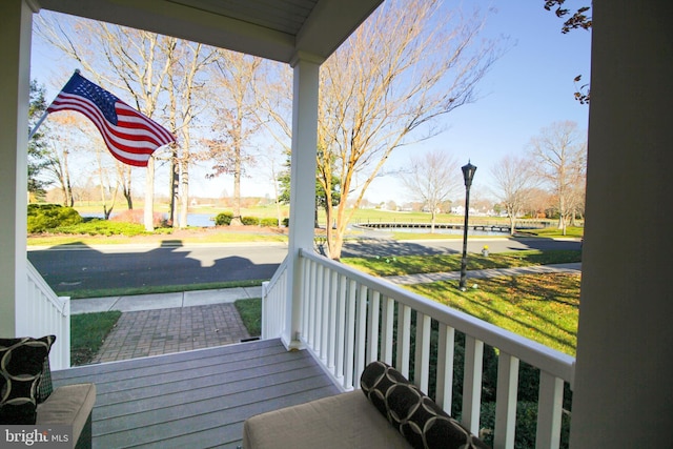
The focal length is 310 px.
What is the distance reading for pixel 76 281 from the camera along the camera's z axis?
6.19 metres

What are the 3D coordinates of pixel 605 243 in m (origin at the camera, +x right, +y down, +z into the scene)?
(0.56, 0.04, 0.64)

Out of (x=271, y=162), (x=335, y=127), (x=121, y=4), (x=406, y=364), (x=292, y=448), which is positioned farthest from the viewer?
(x=271, y=162)

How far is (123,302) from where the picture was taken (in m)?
5.21

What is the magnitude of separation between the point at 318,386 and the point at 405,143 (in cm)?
469

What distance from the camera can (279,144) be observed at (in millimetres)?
7109

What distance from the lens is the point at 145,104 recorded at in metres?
6.73

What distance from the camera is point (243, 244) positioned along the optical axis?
1016 centimetres

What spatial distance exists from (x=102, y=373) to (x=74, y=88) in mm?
2071

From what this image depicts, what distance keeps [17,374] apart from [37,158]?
27.2ft

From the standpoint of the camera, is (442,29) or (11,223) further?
(442,29)

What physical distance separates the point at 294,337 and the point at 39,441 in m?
1.84

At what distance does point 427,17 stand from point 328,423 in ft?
18.8

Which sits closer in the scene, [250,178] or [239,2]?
[239,2]

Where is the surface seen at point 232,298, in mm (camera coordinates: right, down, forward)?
(-1896, 1348, 5617)

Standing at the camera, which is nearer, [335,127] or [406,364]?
[406,364]

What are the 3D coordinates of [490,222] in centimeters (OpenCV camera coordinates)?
(115, -2, 229)

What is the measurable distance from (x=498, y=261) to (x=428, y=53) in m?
3.73

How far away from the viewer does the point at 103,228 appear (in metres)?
8.60

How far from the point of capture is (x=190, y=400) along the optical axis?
6.29 feet

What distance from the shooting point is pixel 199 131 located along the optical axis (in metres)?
7.41

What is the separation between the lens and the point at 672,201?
542 millimetres

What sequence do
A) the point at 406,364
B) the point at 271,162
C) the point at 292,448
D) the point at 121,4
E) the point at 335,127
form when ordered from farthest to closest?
the point at 271,162 → the point at 335,127 → the point at 121,4 → the point at 406,364 → the point at 292,448
